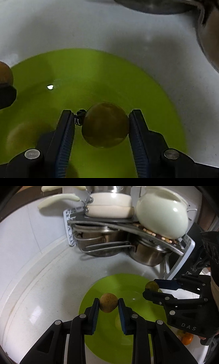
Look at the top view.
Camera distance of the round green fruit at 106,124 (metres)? 0.113
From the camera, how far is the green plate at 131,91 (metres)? 0.199
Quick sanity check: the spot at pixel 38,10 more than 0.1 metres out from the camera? Yes
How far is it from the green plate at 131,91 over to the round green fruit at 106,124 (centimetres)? 9.0
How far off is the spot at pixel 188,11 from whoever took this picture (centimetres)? 26.6
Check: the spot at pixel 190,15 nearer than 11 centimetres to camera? No
